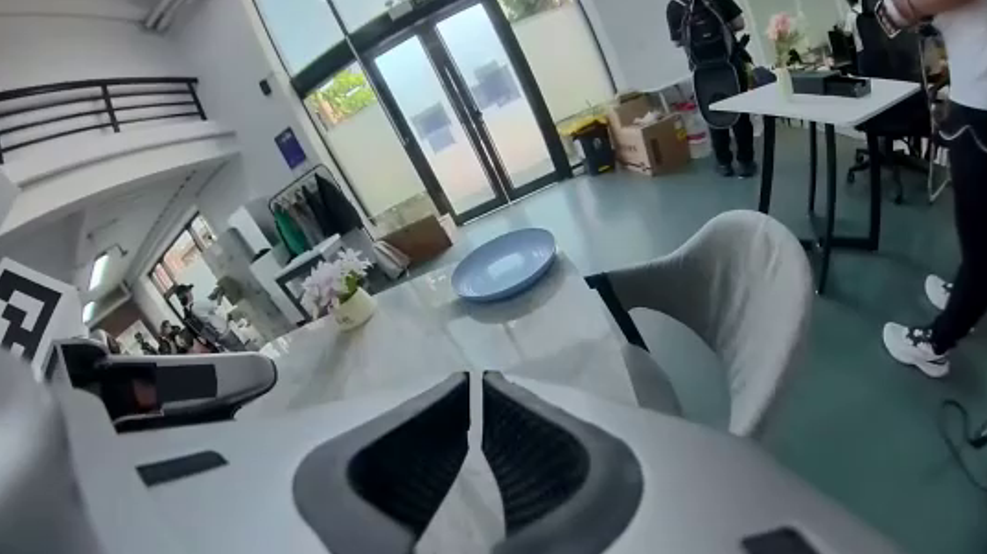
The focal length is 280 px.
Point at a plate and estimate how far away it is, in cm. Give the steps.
Location: (507, 262)
Endpoints: (456, 292), (554, 242)
Apparent size = sqrt((554 - 456)^2 + (292 - 242)^2) = 110 px
Actual size ≈ 23.8 cm
Depth = focal length * actual size / apparent size = 280 * 23.8 / 110 = 60.6 cm
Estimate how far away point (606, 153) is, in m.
2.797
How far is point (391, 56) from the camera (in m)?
2.721
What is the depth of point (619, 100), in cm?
241.5
